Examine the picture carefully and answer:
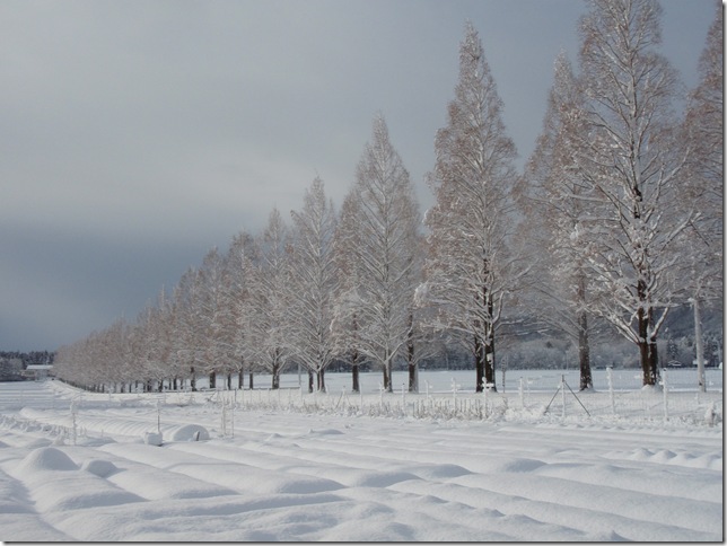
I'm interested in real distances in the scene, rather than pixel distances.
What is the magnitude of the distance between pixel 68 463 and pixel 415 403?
465 inches

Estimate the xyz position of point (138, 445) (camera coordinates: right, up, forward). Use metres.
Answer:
(-3.98, -3.04, 10.76)

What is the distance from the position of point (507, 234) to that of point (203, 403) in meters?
21.5

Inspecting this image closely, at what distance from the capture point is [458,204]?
19.9 m

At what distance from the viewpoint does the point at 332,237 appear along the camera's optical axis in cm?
2947

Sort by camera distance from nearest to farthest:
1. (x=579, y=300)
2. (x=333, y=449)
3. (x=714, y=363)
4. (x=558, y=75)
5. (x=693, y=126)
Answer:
(x=333, y=449)
(x=693, y=126)
(x=579, y=300)
(x=558, y=75)
(x=714, y=363)

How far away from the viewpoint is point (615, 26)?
16.4m

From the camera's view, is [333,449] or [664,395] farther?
[664,395]

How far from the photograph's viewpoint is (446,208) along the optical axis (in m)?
20.2

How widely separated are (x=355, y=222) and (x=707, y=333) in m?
16.7

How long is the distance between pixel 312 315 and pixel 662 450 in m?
22.6

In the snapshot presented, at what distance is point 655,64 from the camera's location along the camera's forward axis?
16.0m

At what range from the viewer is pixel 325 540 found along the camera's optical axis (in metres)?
4.10

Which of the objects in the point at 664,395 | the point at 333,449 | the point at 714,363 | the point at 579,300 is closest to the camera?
the point at 333,449

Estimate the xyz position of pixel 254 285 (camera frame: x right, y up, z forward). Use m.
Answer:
(-6.13, -0.73, 34.22)

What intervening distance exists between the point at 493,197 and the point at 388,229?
19.5 ft

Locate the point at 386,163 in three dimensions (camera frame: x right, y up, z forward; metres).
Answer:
(0.97, 4.60, 25.41)

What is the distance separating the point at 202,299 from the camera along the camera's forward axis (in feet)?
148

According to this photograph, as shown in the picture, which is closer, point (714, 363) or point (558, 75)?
point (558, 75)

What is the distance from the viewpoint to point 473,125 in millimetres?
20688

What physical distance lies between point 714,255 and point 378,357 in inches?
510

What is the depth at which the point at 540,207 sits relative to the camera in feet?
67.9
